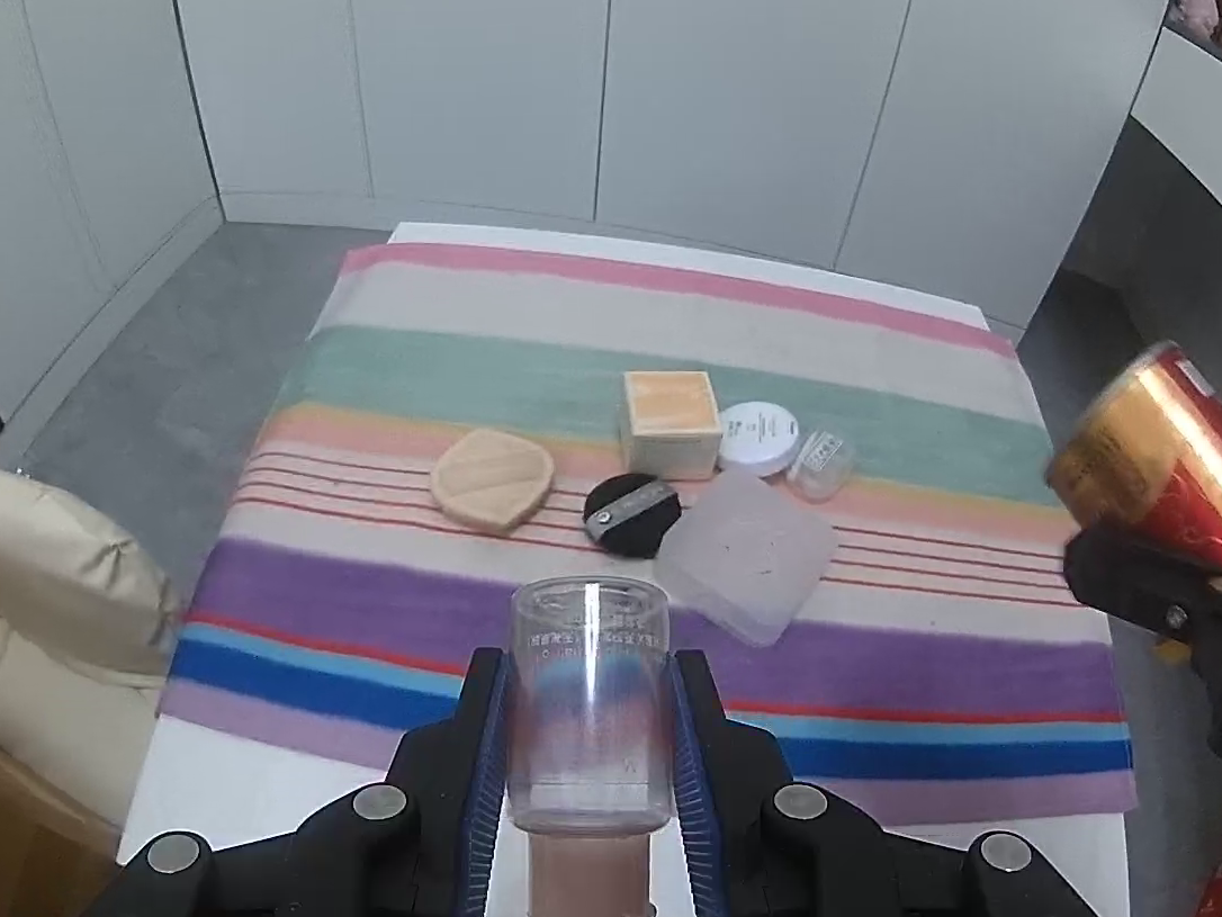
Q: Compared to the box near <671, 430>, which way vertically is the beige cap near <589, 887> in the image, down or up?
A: Down
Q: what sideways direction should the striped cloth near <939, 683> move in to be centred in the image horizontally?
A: Left
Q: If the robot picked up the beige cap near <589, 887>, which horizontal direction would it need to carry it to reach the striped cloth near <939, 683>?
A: Right
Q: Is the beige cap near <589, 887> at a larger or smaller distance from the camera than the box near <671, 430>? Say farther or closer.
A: Closer
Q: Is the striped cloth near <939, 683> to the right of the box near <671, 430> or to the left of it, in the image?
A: Right
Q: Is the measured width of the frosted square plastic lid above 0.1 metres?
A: Nope
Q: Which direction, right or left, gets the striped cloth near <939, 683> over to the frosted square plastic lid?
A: Left
